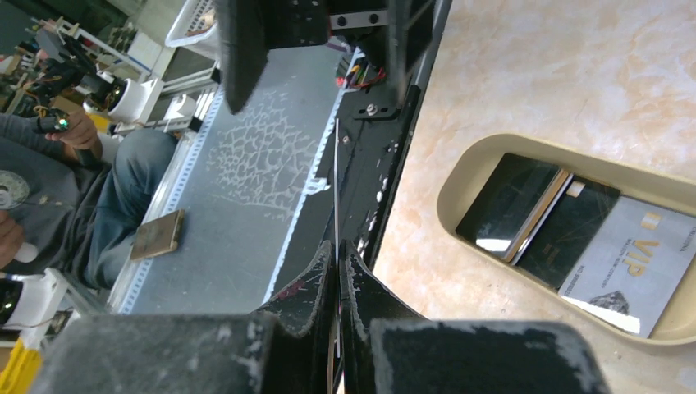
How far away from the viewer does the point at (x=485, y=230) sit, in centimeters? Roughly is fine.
around 30 cm
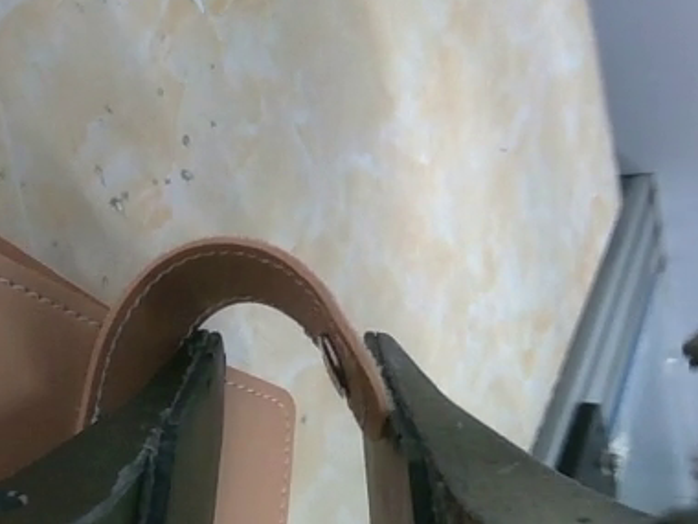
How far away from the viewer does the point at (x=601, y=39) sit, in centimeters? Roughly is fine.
around 54 cm
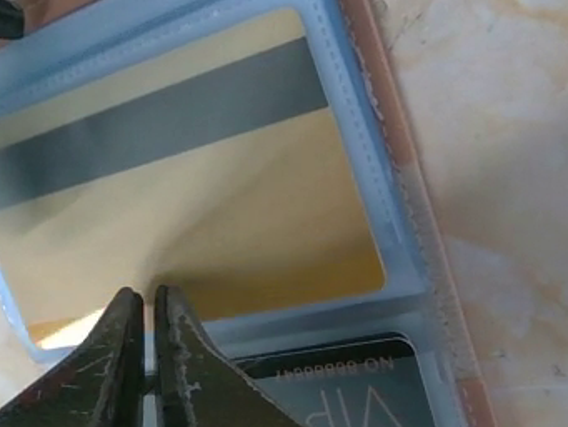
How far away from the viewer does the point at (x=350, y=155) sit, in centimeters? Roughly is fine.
around 13 cm
